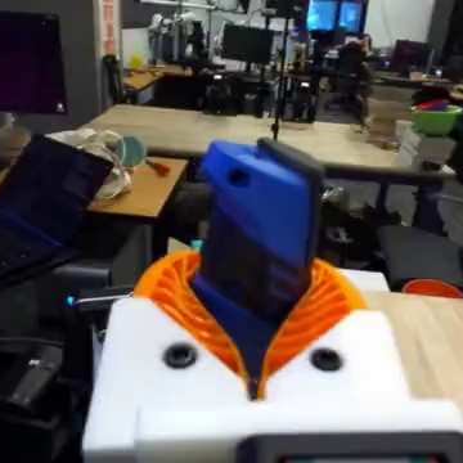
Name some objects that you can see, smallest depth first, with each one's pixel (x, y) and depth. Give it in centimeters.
- white cable bundle: [111, 145], 156.5 cm
- green plastic bowl: [426, 122], 179.3 cm
- cardboard box: [381, 118], 208.7 cm
- black office chair: [117, 91], 292.0 cm
- black monitor: [239, 43], 359.5 cm
- black office chair: [350, 75], 439.8 cm
- black monitor: [407, 54], 468.1 cm

